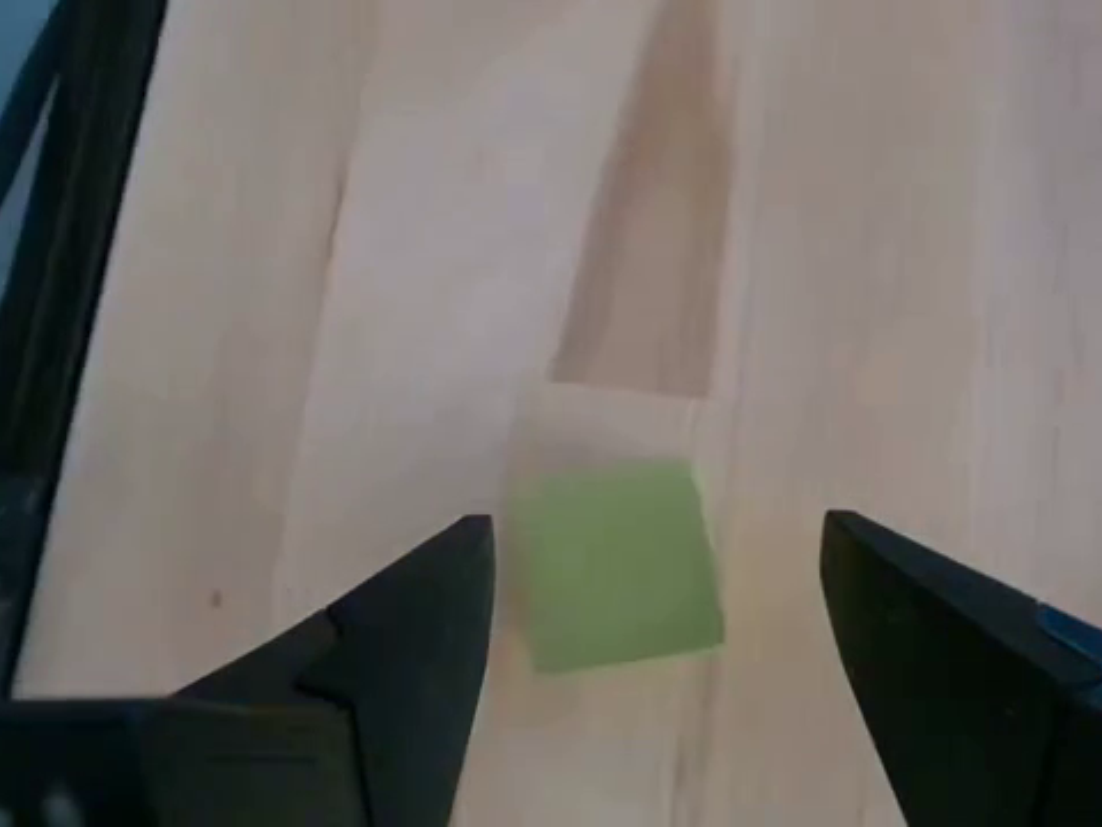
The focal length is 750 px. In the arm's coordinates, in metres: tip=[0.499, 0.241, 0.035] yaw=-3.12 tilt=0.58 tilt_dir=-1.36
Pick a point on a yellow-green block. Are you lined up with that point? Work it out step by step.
Yellow-green block: pixel (609, 524)
Where the gripper would land: (671, 548)
Gap right in the image ≈ -0.011 m
Gap up in the image ≈ 0.004 m
Image right, in the arm's axes = (cos(yaw), sin(yaw)) = (cos(-3.12), sin(-3.12)) = (-1.000, -0.022)
Image up, in the arm's axes = (-sin(yaw), cos(yaw)) = (0.022, -1.000)
Move = gap right × image right + gap up × image up = -0.011 × (-1.000, -0.022) + 0.004 × (0.022, -1.000) = (0.011, -0.004) m
Target = tip + move = (0.499, 0.241) + (0.011, -0.004) = (0.510, 0.237) m
Length of the move = √(0.011² + (-0.004)²) = 0.012 m
Lined up (within 0.02 m)? 0.012 < 0.02, so yes
